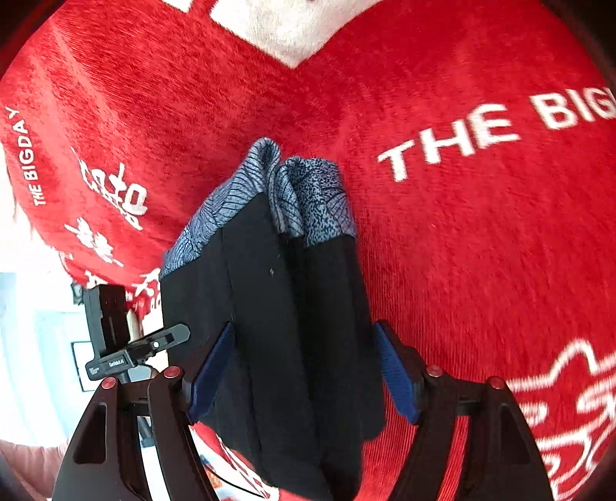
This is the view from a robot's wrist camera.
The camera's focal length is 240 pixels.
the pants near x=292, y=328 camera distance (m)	0.102
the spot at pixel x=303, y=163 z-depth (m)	0.120
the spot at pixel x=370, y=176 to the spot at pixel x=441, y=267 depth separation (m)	0.036
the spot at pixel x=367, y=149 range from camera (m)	0.145
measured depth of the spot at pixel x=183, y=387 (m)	0.068
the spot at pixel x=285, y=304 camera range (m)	0.104
